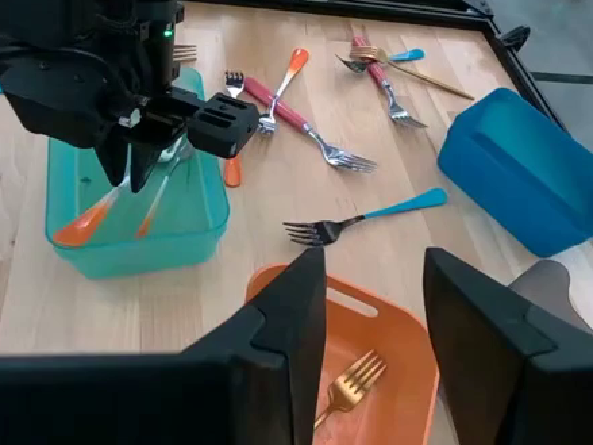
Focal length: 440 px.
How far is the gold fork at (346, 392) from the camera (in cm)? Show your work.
True span ~ 2.6 cm
Edges: (334, 380), (358, 404)
Span in pixels = sqrt((358 - 334)**2 + (404 - 380)**2) = 34 px
Distance from the camera = focal length * true span / span in pixels = 440 * 2.6 / 34 = 33.6 cm
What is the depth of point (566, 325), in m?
0.070
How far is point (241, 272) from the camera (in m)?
0.386
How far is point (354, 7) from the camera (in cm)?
65.2
